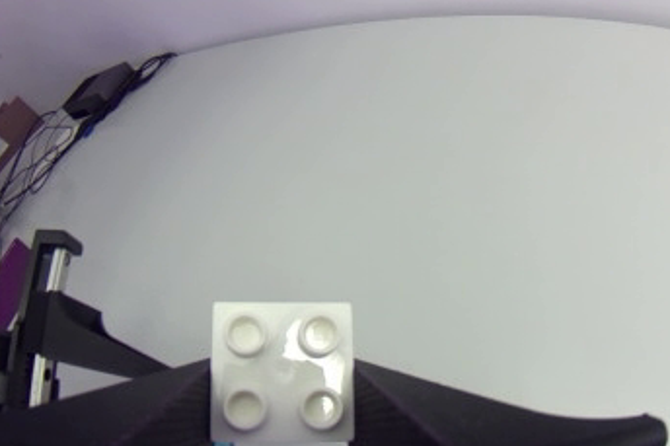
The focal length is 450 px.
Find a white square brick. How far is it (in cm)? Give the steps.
Pixel: (281, 343)
Endpoints: (282, 304), (282, 441)
Size in pixels = 441 - 304 = 137 px
Physical size: about 3.1 cm
Distance = focal length * physical size / size in pixels = 450 * 3.1 / 137 = 10.2 cm
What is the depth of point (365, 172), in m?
0.422
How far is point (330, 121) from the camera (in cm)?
49.3
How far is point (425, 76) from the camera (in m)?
0.457
